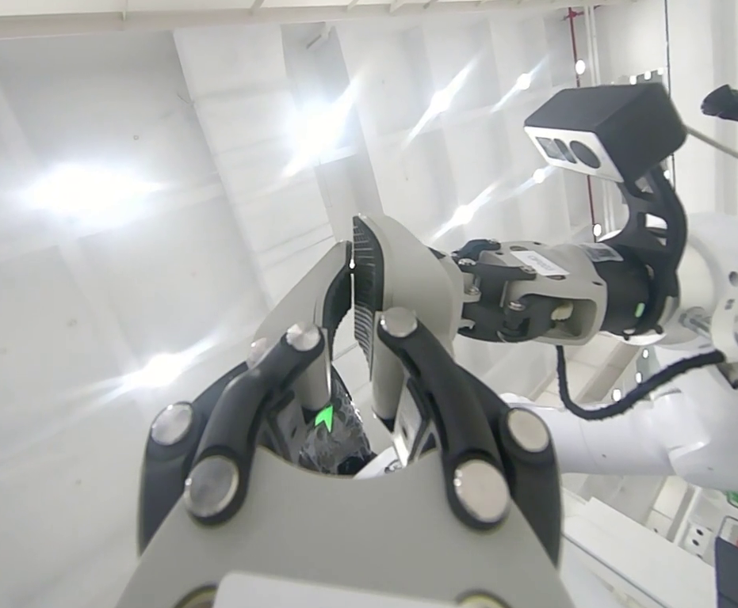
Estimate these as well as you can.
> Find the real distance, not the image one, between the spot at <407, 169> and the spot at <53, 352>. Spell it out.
sixteen feet
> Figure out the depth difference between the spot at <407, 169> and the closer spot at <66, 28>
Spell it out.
nine feet
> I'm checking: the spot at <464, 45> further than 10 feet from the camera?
yes
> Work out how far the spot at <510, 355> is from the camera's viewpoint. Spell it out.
twenty-three feet
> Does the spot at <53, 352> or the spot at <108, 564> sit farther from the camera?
the spot at <108, 564>
